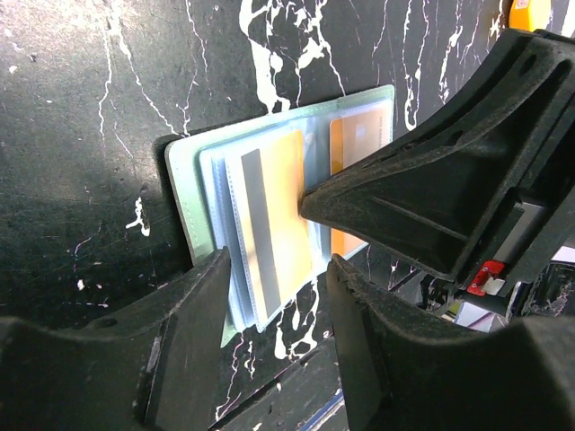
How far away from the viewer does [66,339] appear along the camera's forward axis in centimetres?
4.1

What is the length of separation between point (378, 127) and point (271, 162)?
0.090 metres

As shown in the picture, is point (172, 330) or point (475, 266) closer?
point (172, 330)

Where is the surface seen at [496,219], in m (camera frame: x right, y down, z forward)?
(0.087, 0.001, 0.141)

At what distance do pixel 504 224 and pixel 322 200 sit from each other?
7.9cm

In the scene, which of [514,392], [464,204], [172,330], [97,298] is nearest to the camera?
[514,392]

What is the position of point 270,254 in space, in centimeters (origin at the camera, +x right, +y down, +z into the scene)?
(-0.5, 1.8, 17.8)

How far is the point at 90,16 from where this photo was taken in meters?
0.108

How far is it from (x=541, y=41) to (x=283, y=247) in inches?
5.22

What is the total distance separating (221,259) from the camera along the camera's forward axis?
0.450ft

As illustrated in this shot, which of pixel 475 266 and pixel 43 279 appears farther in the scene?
pixel 475 266

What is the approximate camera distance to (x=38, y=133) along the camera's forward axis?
0.349 ft

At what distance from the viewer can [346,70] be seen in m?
0.195

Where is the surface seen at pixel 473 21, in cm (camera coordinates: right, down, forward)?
(15.6, -16.1, 28.4)

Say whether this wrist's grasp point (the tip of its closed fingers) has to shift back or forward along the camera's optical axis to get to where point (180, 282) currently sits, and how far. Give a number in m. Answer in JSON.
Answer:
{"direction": "back", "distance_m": 0.040}

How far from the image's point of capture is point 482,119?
0.129 metres

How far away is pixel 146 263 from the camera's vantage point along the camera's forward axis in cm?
14.3

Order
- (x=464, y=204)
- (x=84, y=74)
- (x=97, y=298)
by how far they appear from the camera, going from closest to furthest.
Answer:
(x=84, y=74)
(x=97, y=298)
(x=464, y=204)

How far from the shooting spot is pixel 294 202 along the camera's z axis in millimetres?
183

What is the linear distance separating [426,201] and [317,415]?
21.0cm

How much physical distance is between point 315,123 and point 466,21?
0.193 meters

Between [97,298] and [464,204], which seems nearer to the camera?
[97,298]

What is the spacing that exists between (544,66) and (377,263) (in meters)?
0.188

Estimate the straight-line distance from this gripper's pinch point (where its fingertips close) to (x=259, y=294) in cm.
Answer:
3.7

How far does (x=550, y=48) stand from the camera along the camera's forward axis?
0.112m

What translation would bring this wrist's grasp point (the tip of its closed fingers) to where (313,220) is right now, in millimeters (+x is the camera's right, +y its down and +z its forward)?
(19, -18, 37)

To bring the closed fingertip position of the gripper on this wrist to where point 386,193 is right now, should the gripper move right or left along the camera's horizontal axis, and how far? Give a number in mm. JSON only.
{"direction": "right", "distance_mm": 51}
